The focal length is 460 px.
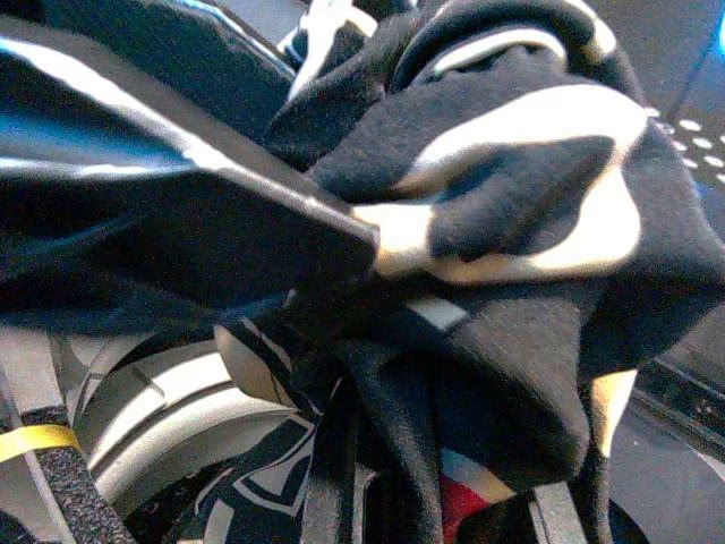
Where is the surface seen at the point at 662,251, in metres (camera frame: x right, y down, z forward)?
(0.037, -0.002, 0.056)

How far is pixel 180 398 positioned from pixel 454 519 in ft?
1.118

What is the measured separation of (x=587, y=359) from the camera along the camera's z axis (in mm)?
68

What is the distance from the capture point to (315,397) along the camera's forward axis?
0.306ft

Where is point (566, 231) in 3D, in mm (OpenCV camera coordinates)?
(25, -4, 57)

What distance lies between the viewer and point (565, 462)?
0.060 meters

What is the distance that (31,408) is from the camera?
0.204 meters

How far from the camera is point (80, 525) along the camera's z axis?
0.209m

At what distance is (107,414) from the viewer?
0.327 meters

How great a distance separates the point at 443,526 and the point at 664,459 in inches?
11.09

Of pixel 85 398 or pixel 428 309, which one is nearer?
pixel 428 309

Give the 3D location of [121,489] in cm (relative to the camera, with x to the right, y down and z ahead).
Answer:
(-16.8, 15.4, 31.8)

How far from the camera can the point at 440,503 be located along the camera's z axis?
0.207 feet

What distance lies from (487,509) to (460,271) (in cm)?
3.6

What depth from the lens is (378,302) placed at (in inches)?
2.41

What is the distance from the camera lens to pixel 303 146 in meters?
0.069

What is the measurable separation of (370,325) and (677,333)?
0.136 feet

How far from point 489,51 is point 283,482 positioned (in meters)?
0.090

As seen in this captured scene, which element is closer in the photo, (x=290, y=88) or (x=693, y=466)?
(x=290, y=88)

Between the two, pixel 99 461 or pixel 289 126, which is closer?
pixel 289 126

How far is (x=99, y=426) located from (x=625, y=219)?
1.173 feet
